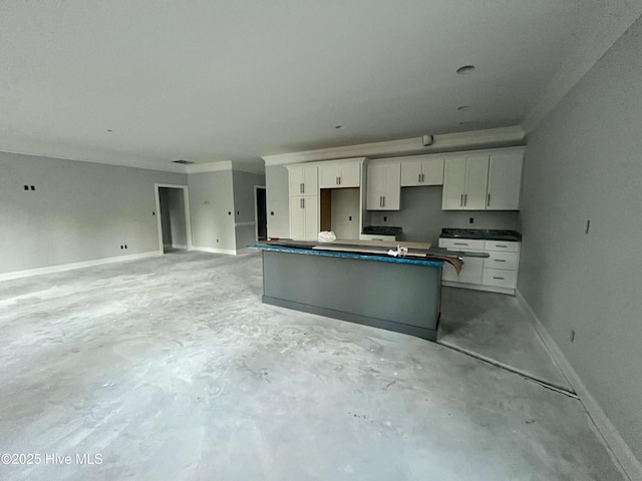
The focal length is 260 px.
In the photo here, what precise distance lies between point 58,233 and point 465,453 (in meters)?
7.73

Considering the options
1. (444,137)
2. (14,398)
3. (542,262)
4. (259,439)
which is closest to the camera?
(259,439)

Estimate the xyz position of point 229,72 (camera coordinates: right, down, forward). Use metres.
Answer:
(-0.87, -1.59, 2.49)

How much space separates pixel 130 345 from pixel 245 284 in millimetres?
2160

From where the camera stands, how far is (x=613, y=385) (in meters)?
1.56

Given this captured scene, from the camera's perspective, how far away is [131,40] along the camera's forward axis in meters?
2.00

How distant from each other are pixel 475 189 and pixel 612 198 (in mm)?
2917

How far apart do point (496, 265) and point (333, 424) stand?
12.3 ft

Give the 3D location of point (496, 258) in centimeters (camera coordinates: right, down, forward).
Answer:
(277, 28, 417)

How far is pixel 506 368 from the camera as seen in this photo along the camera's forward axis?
88.6 inches

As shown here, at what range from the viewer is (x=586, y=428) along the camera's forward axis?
1628mm

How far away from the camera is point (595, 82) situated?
201 cm

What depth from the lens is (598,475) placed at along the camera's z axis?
1.34 m

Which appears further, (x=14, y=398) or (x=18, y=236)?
(x=18, y=236)

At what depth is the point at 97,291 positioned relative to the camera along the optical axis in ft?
14.2

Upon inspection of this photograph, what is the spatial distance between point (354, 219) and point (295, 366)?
13.4 ft

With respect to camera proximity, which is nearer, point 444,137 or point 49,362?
point 49,362

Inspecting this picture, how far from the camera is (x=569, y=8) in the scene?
5.54 ft

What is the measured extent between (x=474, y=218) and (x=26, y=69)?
6.08 metres

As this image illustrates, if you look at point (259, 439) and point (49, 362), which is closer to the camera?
point (259, 439)

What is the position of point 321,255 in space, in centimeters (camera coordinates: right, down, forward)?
(1, 17, 316)

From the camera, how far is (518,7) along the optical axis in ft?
5.56

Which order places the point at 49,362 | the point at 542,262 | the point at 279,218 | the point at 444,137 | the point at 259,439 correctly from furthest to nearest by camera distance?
the point at 279,218 > the point at 444,137 > the point at 542,262 > the point at 49,362 > the point at 259,439
